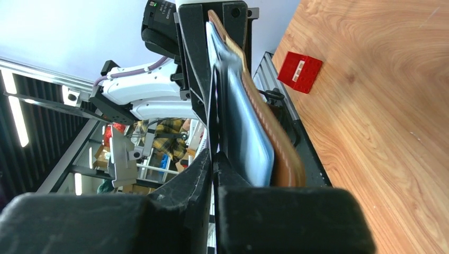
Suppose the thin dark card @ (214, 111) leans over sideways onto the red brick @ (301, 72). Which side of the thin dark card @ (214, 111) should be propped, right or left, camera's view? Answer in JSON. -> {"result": "right"}
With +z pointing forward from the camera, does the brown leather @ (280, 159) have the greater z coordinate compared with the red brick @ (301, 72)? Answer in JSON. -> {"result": "no"}
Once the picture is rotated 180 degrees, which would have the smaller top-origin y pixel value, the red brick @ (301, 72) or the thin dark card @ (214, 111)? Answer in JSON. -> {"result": "the thin dark card"}
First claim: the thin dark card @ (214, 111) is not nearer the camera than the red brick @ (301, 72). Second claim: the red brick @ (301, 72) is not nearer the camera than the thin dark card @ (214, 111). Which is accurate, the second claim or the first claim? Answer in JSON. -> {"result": "the second claim"}
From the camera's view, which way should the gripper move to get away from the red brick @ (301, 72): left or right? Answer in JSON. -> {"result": "left"}
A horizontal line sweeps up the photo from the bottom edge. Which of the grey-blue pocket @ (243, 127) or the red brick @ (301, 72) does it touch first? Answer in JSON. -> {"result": "the grey-blue pocket"}
